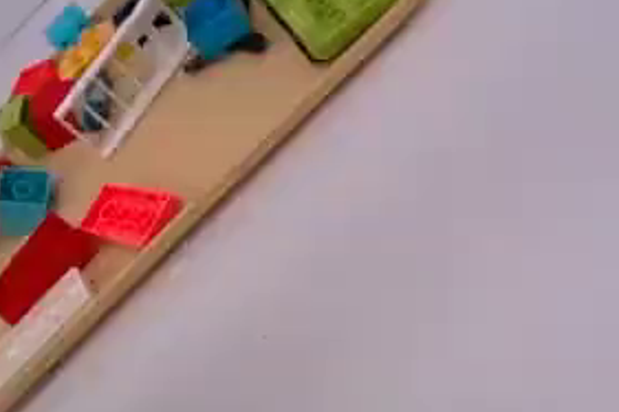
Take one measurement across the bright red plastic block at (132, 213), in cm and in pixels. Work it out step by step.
True size ≈ 3.2 cm
Edges: (123, 242), (141, 188)
Size in the image = sqrt((141 - 123)^2 + (242 - 188)^2) = 57 px
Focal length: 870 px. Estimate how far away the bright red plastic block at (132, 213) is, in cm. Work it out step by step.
Distance from the camera = focal length * true size / size in the image = 870 * 3.2 / 57 = 48.8 cm
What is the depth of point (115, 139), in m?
0.534
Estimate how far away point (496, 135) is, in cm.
35.4
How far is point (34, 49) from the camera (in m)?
0.712
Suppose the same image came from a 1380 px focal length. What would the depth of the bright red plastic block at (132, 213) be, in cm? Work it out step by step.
Distance from the camera = focal length * true size / size in the image = 1380 * 3.2 / 57 = 77.5 cm
